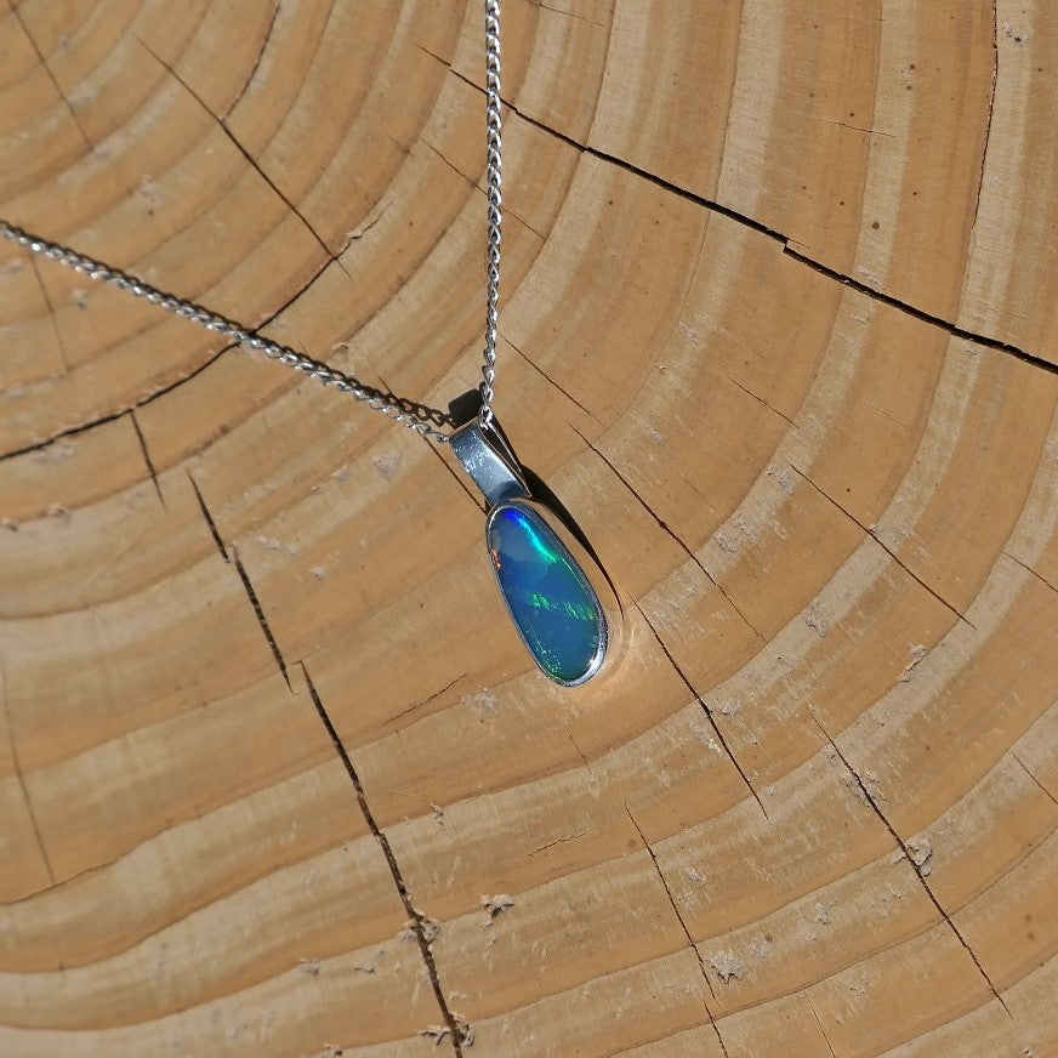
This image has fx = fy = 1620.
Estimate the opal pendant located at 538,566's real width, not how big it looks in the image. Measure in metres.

Approx. 0.007 metres.

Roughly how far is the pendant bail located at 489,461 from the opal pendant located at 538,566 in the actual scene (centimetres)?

Approx. 0.9 centimetres.

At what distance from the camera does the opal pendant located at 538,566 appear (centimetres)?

Approx. 13.3 centimetres.

